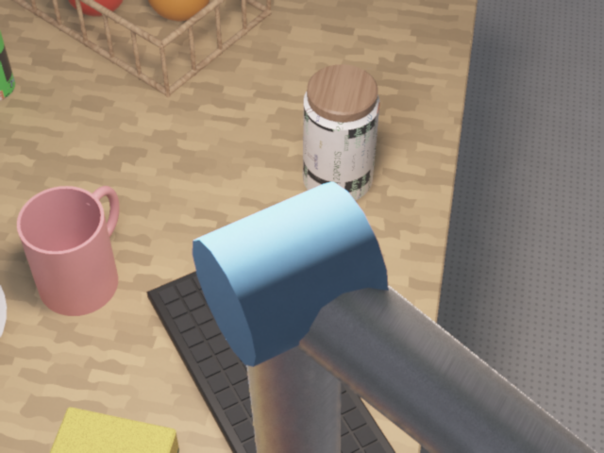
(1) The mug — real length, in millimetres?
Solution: Approximately 132 mm.
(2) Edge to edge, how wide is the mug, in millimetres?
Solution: 87 mm wide.
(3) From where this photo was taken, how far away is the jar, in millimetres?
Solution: 1049 mm.
